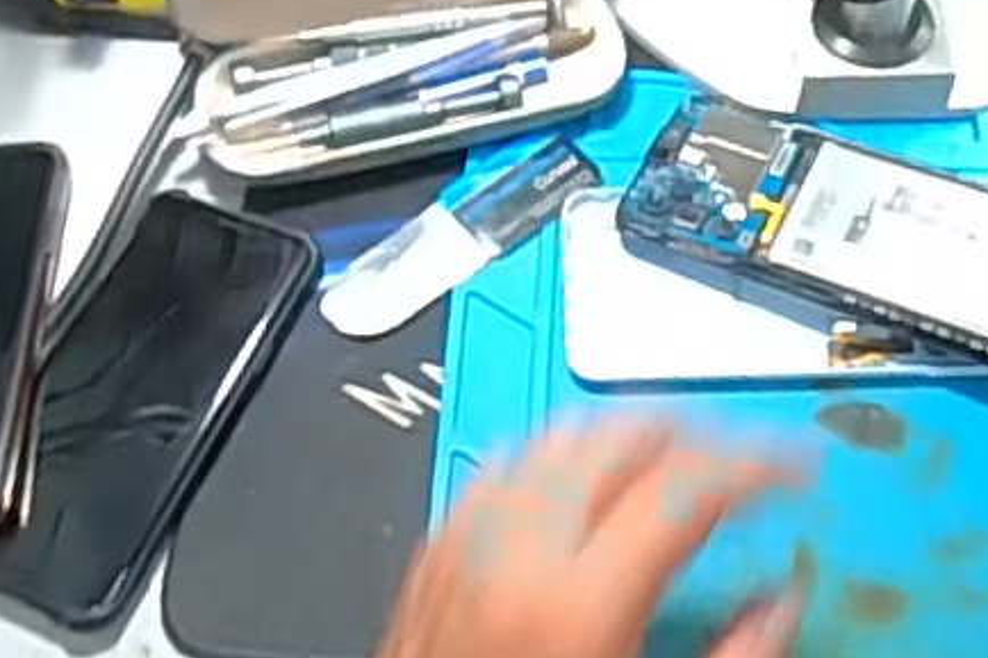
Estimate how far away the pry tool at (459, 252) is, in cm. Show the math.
Edges: (330, 326), (580, 150)
Physical span across the line of sight ≈ 11.1 cm
Apparent span = √((580 - 330)² + (326 - 150)²) = 306 px
Focal length ≈ 1360 px
Depth = focal length · physical span / apparent span = 1360 · 11.1 / 306 = 49.3 cm
